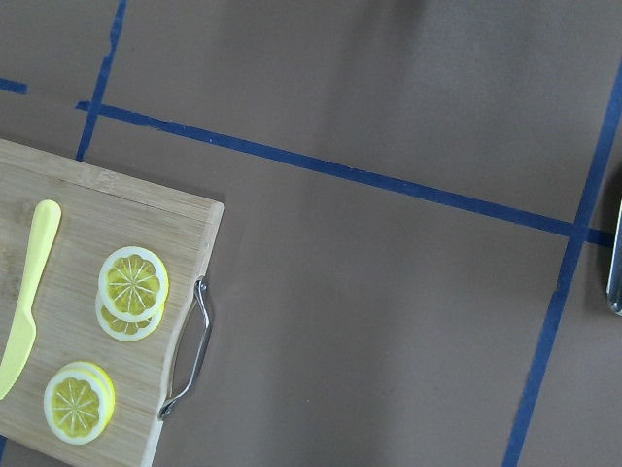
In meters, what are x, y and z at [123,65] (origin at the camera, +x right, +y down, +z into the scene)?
(-0.162, -0.143, 0.387)

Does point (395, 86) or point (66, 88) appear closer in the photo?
point (395, 86)

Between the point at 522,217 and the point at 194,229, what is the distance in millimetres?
247

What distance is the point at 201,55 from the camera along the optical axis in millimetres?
374

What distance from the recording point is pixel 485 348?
1.078 ft

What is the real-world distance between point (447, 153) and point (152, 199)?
0.234 meters

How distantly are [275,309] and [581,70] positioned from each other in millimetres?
287

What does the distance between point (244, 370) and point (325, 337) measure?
0.071 m

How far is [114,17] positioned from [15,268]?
232 millimetres

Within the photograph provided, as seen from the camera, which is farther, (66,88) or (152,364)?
(66,88)

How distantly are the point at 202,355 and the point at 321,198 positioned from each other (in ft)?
0.519

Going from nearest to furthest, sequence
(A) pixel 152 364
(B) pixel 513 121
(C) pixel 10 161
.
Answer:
(B) pixel 513 121
(A) pixel 152 364
(C) pixel 10 161

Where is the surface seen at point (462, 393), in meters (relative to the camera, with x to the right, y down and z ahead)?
(0.110, 0.119, 0.330)

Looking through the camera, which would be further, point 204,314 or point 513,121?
point 204,314

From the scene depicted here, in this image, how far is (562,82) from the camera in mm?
324

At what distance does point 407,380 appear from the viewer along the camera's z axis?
338 mm

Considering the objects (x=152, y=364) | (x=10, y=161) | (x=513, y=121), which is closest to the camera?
(x=513, y=121)

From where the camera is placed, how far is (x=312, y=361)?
351mm

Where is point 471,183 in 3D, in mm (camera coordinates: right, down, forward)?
(118, -36, 333)

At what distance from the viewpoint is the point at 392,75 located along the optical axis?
34.6 centimetres

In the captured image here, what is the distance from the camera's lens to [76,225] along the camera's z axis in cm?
37.1

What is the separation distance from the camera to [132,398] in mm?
358

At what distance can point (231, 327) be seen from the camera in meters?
0.362
